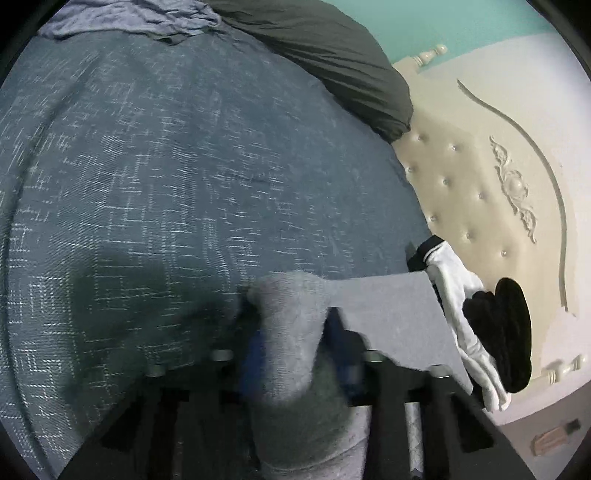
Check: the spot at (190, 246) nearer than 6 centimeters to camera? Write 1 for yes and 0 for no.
0

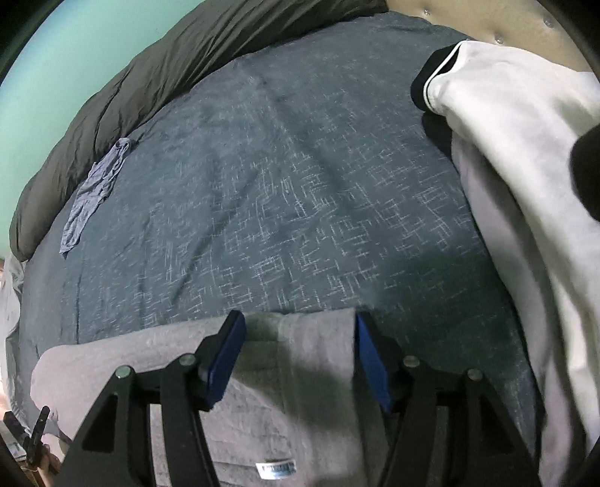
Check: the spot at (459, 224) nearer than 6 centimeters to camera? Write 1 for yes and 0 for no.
0

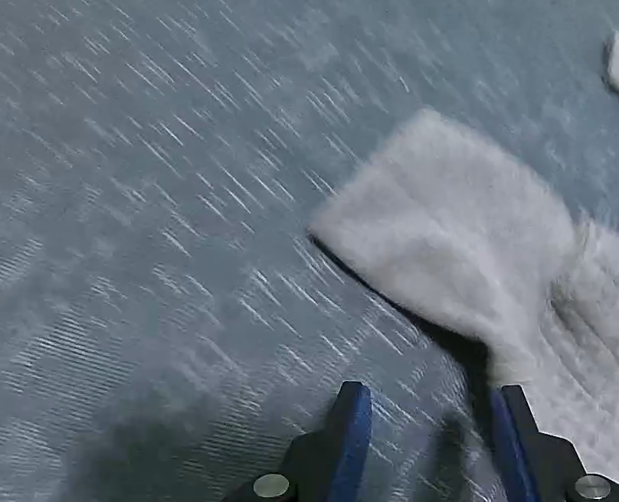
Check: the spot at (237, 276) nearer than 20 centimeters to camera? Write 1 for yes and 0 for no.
1

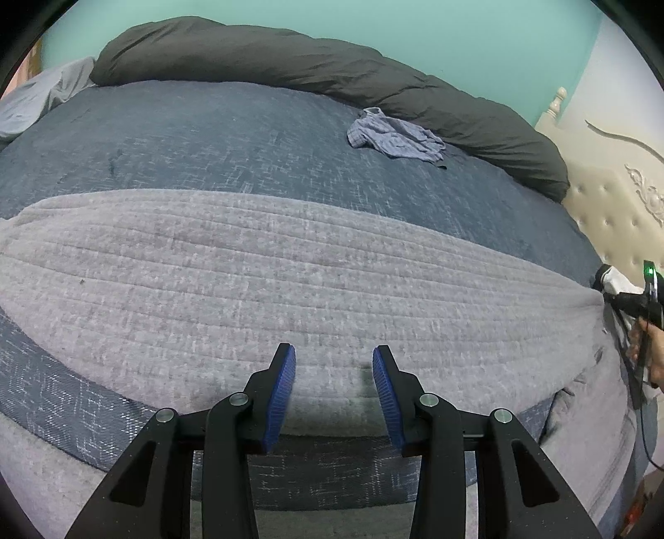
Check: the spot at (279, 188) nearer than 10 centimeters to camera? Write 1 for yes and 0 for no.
0

